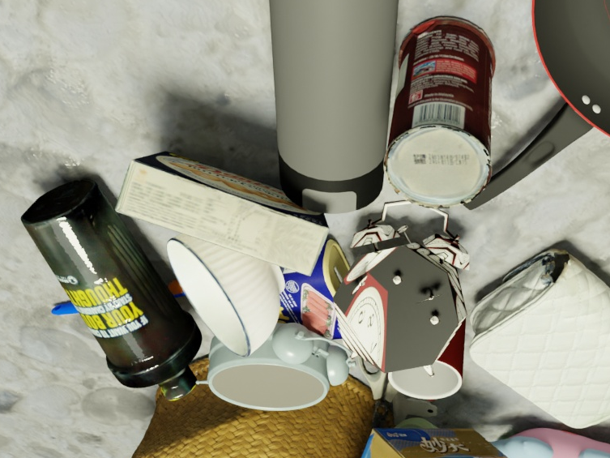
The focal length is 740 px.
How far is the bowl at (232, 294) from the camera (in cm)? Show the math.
Opposite edges: (166, 250), (282, 289)
Actual size parallel to the image plane ≈ 10.5 cm
Size in pixels = √((282 − 166)² + (289 − 250)²) = 122 px
Depth = focal length × actual size / size in pixels = 740 × 10.5 / 122 = 63.7 cm
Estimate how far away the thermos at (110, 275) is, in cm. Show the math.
Opposite edges: (45, 194), (187, 394)
Actual size parallel to the image plane ≈ 23.6 cm
Size in pixels = √((187 − 45)² + (394 − 194)²) = 245 px
Depth = focal length × actual size / size in pixels = 740 × 23.6 / 245 = 71.3 cm
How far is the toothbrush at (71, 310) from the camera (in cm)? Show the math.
Opposite edges: (50, 310), (182, 288)
Actual size parallel to the image plane ≈ 14.3 cm
Size in pixels = √((182 − 50)² + (310 − 288)²) = 134 px
Depth = focal length × actual size / size in pixels = 740 × 14.3 / 134 = 79.0 cm
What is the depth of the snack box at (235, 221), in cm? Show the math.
Opposite edges: (124, 177), (324, 243)
Actual size parallel to the image plane ≈ 16.7 cm
Size in pixels = √((324 − 124)² + (243 − 177)²) = 211 px
Depth = focal length × actual size / size in pixels = 740 × 16.7 / 211 = 58.6 cm
